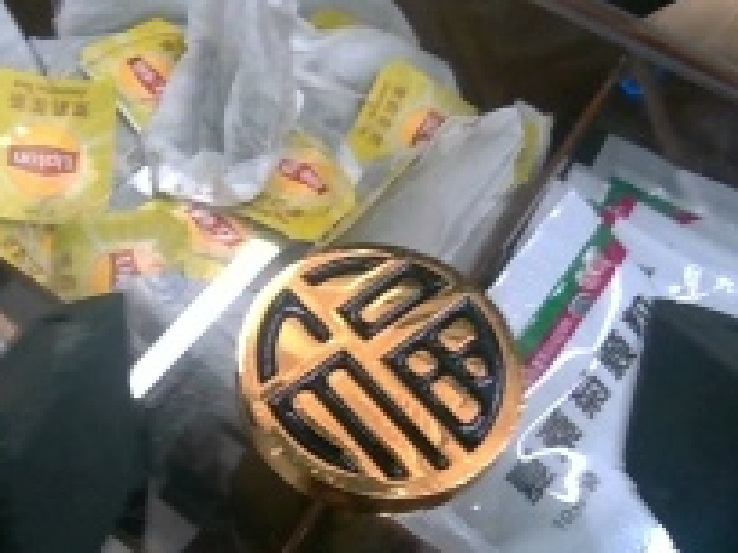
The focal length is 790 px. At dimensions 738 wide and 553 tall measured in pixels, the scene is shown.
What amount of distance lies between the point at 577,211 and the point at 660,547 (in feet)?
0.197

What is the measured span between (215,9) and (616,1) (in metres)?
0.147

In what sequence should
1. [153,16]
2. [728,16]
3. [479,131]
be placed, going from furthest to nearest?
1. [728,16]
2. [153,16]
3. [479,131]

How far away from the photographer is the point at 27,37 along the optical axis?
0.174m

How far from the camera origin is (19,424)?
65mm

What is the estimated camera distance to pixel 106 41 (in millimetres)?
180

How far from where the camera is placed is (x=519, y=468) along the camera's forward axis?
0.425 feet

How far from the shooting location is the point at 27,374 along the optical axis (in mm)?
75

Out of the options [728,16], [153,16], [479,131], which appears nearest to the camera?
[479,131]

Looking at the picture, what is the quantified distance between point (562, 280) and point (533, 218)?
16mm

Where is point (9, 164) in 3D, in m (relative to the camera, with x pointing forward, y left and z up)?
(0.160, 0.075, 0.023)

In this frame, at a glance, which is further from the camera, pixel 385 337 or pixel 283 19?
pixel 283 19

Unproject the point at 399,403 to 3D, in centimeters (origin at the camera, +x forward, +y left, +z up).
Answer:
(8.7, -0.3, -1.4)

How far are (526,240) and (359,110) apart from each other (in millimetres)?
72

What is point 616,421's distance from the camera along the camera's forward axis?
0.138 metres

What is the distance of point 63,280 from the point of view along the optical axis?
15.1cm

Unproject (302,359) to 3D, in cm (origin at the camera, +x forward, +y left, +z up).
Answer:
(8.8, 0.8, -0.9)

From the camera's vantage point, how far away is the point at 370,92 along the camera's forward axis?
0.663ft

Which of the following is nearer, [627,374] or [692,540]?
[692,540]

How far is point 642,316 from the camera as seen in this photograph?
143 millimetres

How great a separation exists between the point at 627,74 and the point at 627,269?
0.201ft

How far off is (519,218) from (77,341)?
98 millimetres
